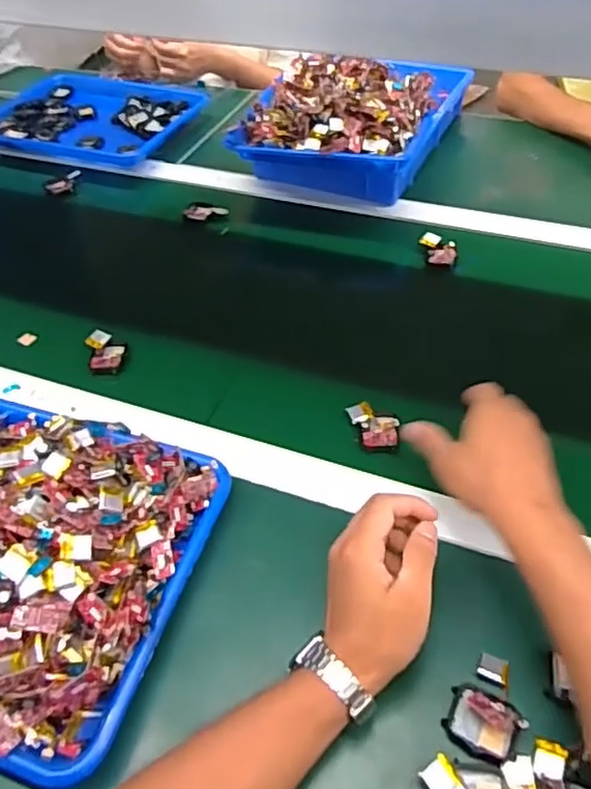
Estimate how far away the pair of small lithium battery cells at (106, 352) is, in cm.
69.2
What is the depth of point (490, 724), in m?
0.408
